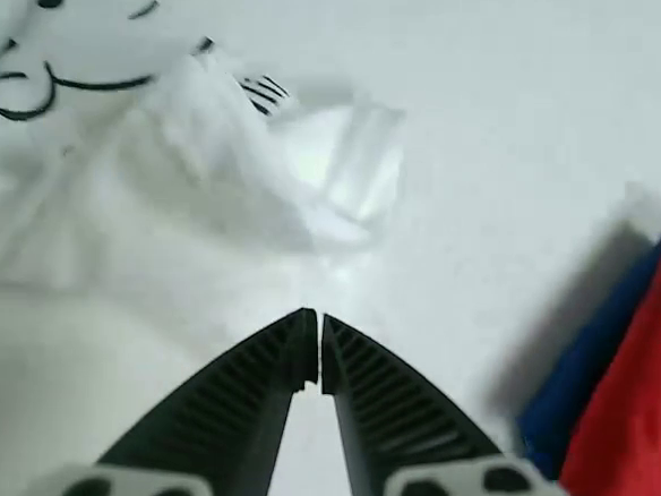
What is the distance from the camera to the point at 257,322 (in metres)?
0.22

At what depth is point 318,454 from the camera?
0.707ft

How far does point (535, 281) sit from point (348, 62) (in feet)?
0.46

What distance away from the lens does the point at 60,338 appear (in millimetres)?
206

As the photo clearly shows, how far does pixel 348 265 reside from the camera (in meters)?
0.23

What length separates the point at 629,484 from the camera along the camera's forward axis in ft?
0.58

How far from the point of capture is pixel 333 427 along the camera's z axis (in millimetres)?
218

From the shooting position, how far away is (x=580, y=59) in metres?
0.27

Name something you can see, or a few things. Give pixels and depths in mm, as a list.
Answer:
- white shirt (144, 152): 223 mm
- red shirt (652, 425): 187 mm

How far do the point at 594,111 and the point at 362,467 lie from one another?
25.0 centimetres

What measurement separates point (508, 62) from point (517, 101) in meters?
0.02

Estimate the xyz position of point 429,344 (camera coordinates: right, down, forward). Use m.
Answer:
(0.045, 0.044, 0.230)

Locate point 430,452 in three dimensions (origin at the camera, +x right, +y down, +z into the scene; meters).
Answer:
(0.017, 0.034, 0.084)

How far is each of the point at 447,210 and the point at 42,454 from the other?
198 millimetres

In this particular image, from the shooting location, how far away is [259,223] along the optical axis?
22.7 cm
